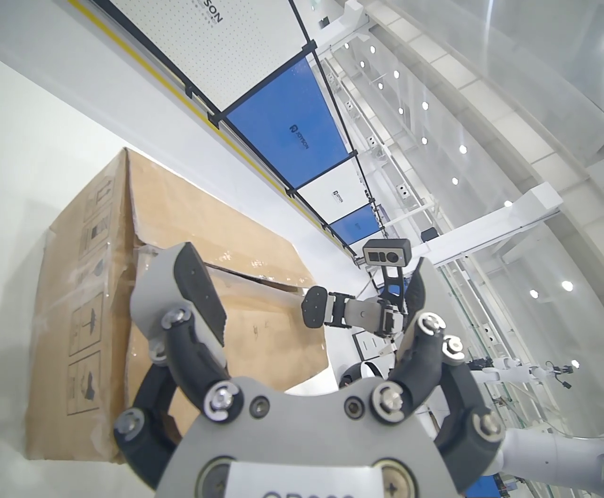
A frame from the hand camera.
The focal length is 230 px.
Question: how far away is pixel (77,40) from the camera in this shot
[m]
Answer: ~1.10m.

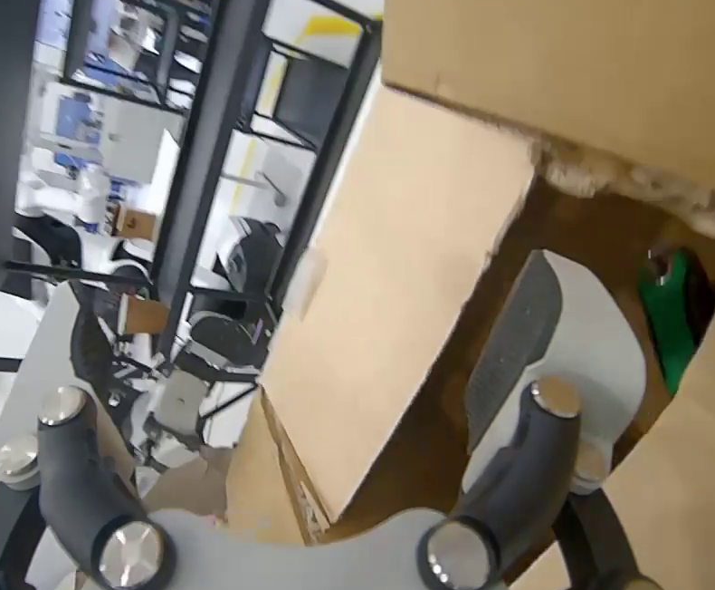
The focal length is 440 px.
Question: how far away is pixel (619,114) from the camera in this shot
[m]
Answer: ~0.12m.

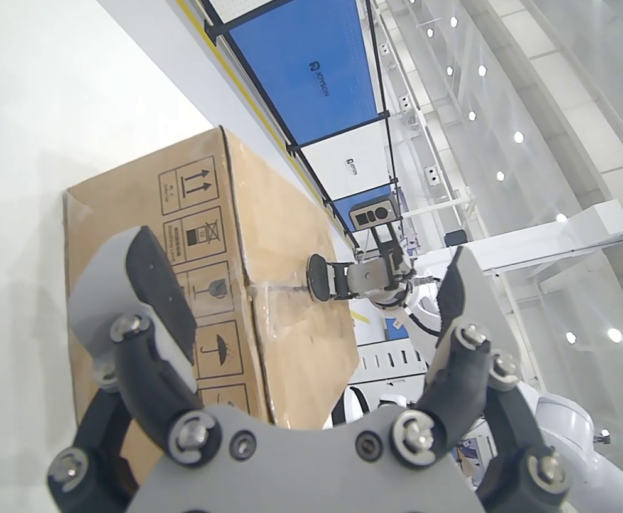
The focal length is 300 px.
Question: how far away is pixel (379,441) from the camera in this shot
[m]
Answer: ~0.07m.

